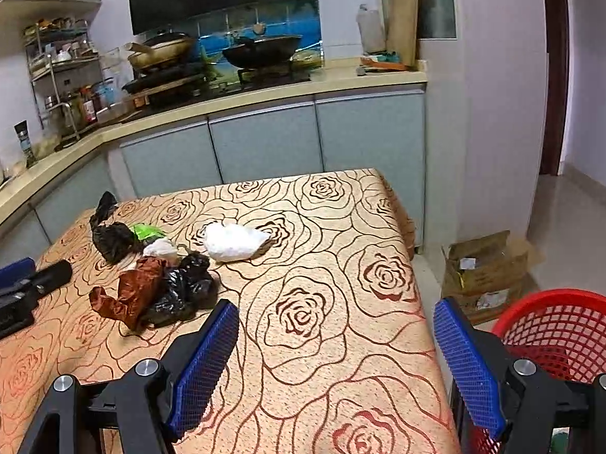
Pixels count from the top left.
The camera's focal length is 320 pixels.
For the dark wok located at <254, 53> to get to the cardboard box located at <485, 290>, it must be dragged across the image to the right.
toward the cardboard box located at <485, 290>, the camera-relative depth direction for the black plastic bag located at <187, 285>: farther
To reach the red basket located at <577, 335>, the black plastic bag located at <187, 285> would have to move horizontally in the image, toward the right.
